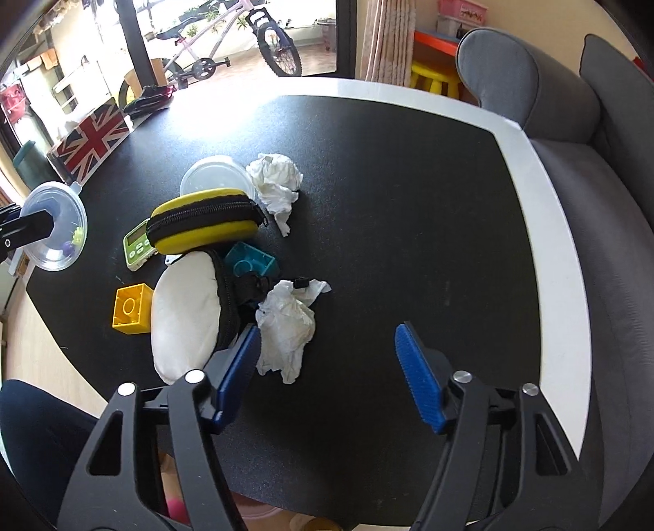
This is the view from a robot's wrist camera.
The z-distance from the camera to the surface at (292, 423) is 124 millimeters.
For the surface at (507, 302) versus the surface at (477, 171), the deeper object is the surface at (477, 171).
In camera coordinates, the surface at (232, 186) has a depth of 169 millimeters.
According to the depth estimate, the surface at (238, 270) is 148 millimeters from the camera.
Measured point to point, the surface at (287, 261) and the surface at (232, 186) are 69 millimeters apart.
